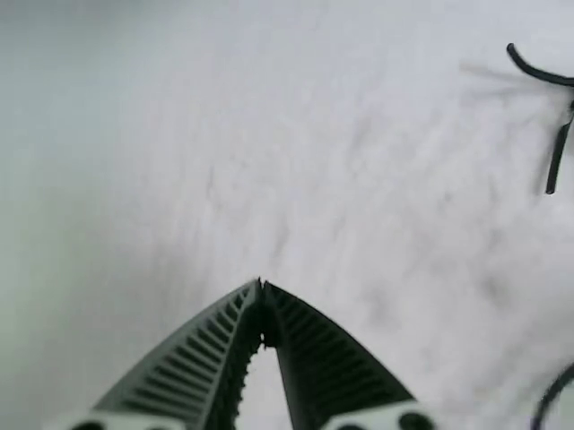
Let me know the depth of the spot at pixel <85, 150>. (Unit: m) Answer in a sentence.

From the lens, the spot at pixel <85, 150> is about 0.221 m away.

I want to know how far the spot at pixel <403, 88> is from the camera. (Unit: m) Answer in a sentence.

In this image, the depth of the spot at pixel <403, 88> is roughly 0.209 m.

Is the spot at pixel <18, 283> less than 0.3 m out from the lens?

Yep

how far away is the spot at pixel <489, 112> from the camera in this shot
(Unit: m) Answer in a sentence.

Looking through the camera, the spot at pixel <489, 112> is about 0.203 m away.

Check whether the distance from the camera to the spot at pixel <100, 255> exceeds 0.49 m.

Nope

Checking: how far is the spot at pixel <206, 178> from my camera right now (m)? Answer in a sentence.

From where the picture was taken, the spot at pixel <206, 178> is about 0.210 m away.

